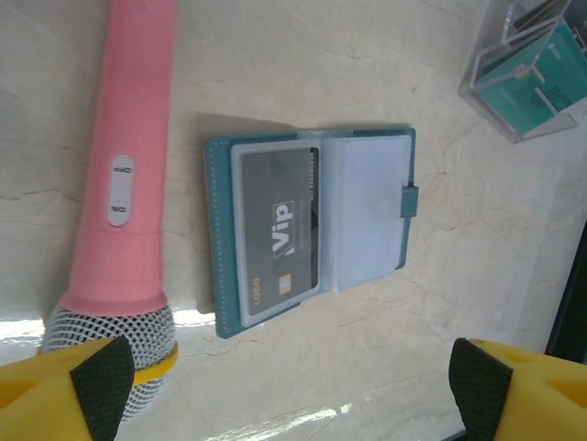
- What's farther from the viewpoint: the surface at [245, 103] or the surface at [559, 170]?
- I think the surface at [559, 170].
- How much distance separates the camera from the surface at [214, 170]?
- It's 164 mm away.
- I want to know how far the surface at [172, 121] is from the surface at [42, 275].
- About 86 mm apart.
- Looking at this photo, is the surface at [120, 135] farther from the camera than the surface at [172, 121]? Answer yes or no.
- No
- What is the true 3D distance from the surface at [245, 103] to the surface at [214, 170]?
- 42 mm or so.
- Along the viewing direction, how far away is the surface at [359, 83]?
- Depth: 218 mm.
